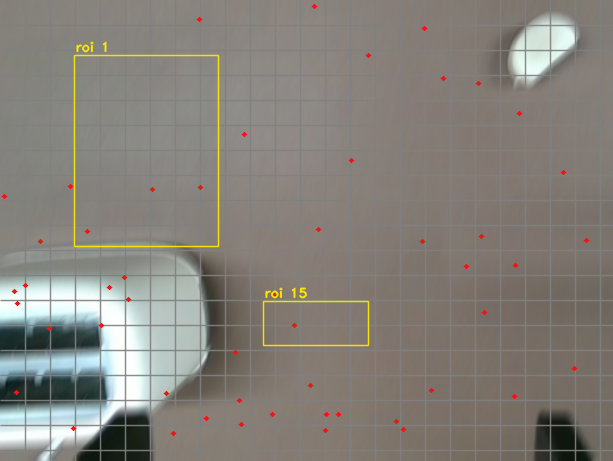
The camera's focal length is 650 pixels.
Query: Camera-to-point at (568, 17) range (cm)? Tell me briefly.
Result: Around 57.9 cm.
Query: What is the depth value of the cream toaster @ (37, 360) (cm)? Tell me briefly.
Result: Approximately 57.1 cm.
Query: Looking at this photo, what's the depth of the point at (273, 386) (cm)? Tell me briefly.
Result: Estimated at 66.5 cm.
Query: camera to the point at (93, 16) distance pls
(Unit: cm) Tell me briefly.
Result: I'd say 65.2 cm.
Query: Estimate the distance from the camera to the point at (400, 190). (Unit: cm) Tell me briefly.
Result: About 62.3 cm from the camera.
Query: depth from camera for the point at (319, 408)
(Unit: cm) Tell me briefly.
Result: I'd say 66.0 cm.
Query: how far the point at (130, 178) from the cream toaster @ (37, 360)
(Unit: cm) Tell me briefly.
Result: Somewhere around 19.0 cm.
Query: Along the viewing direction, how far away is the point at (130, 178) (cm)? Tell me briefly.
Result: It's about 66.5 cm away.
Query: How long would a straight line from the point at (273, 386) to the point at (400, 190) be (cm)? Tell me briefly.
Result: I get 23.2 cm.
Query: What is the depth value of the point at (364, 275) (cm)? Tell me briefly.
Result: Around 63.7 cm.
